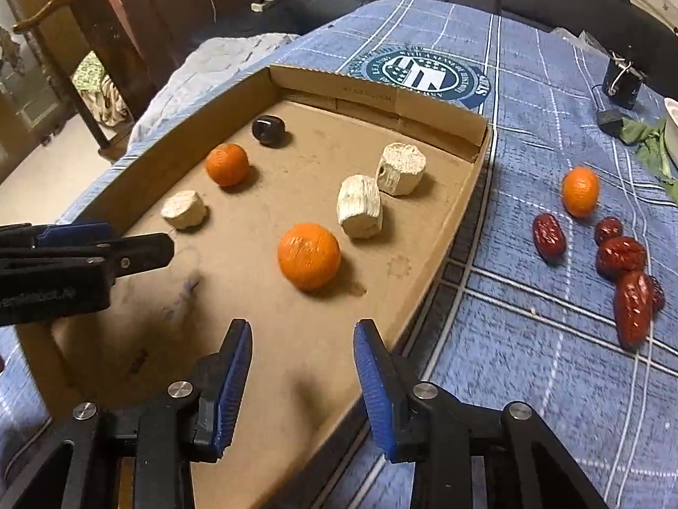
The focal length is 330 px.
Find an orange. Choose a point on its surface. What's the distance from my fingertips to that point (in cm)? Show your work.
Where the fingertips would meet: pixel (301, 334), depth ≈ 12.9 cm
Orange: pixel (308, 249), depth ≈ 15.5 cm
Ahead = object depth − fingertip depth = 15.5 − 12.9 = 2.6 cm
Right of the fingertips ≈ 0.4 cm
Down from the fingertips ≈ -3.4 cm
Straight-line distance = √(ahead² + right² + down²) = √(2.6² + 0.4² + (-3.4)²) = 4.3 cm
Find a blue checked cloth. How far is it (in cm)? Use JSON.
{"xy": [507, 326], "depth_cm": 14.3}
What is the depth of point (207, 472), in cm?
12.2
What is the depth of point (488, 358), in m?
0.136
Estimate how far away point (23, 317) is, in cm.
8.1
